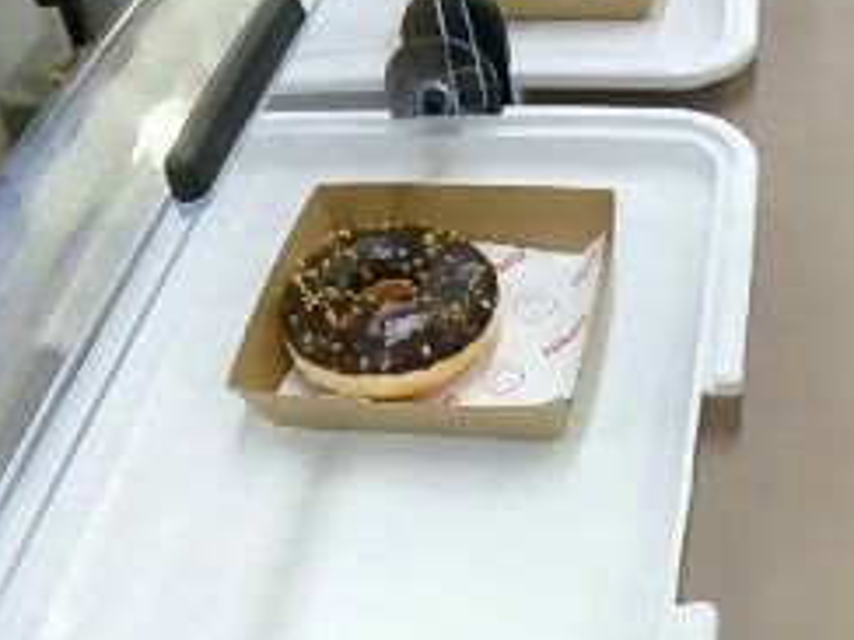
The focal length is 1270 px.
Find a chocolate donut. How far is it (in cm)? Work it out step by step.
Position in the image: (393, 302)
Opposite edges: (281, 311), (495, 311)
Size in the image = 495 - 281 = 214 px
Real size ~ 9.0 cm
Depth = focal length * real size / size in the image = 1270 * 9.0 / 214 = 53.4 cm
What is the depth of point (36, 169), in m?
0.367
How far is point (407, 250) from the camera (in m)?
0.548
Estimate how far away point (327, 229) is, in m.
0.578
